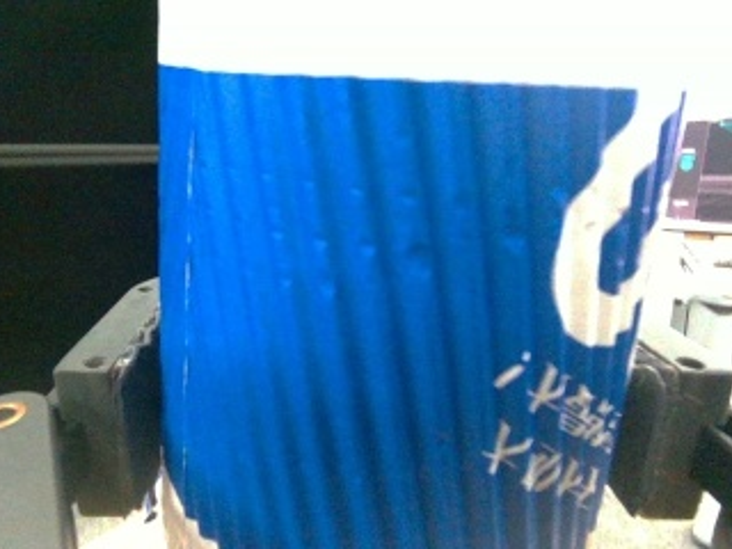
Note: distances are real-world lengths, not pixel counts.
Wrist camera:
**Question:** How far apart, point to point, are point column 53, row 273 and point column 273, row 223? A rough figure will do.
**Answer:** 1194 mm

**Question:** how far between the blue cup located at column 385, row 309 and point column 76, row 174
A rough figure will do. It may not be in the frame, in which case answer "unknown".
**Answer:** 1172 mm

